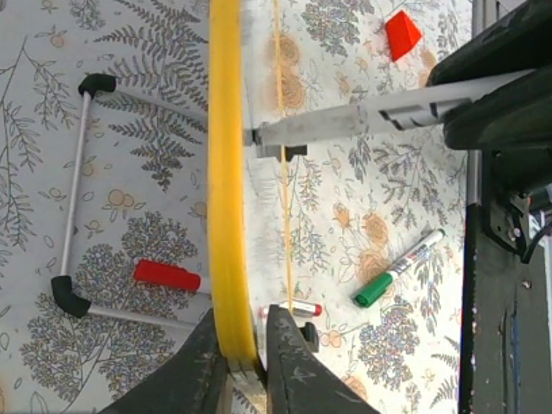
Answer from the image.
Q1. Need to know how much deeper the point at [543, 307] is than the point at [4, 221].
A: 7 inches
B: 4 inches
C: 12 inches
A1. C

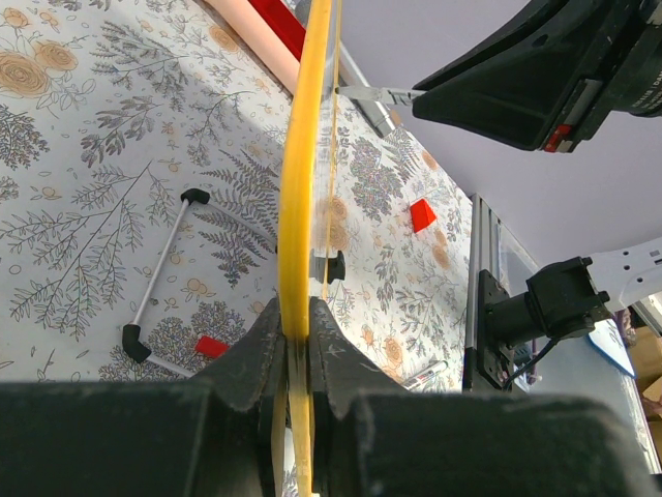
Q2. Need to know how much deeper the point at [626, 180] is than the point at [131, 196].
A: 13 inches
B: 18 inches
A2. B

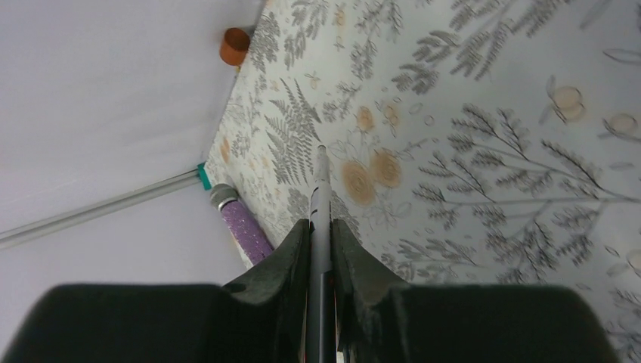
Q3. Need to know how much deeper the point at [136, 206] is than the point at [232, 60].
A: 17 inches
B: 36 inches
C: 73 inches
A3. A

